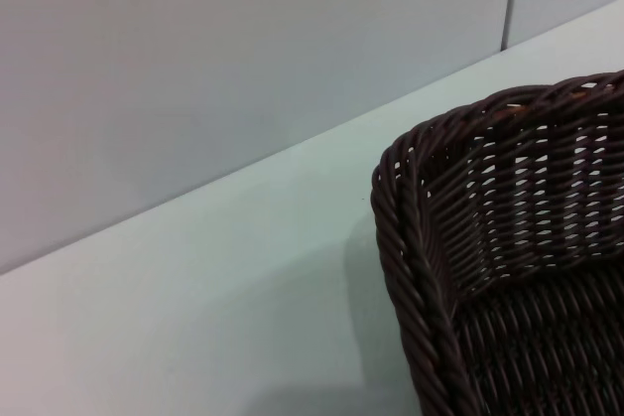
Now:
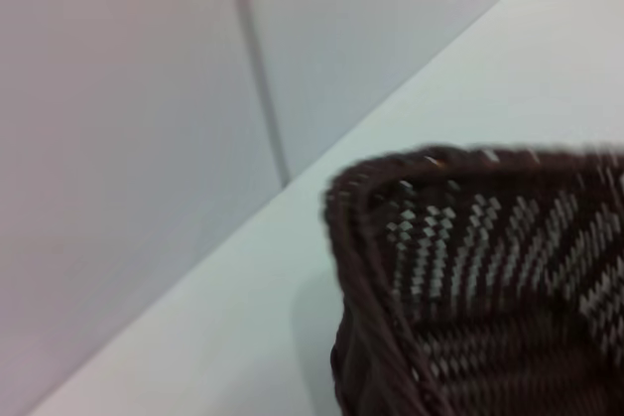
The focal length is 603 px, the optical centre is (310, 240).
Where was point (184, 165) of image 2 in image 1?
out of view
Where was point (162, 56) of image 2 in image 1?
out of view
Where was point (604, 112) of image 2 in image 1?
out of view
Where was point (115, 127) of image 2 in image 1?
out of view
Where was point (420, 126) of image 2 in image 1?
out of view
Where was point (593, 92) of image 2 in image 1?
out of view
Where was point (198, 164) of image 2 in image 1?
out of view
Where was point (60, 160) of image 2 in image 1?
out of view
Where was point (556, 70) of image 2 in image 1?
out of view
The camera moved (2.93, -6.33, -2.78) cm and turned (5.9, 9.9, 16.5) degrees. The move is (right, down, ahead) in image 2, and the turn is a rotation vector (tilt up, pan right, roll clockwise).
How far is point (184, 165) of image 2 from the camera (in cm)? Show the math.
In image 1: out of view, so can't triangulate
Estimated depth ≈ 41.0 cm
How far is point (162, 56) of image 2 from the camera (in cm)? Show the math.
In image 1: out of view, so can't triangulate
Estimated depth ≈ 35.2 cm
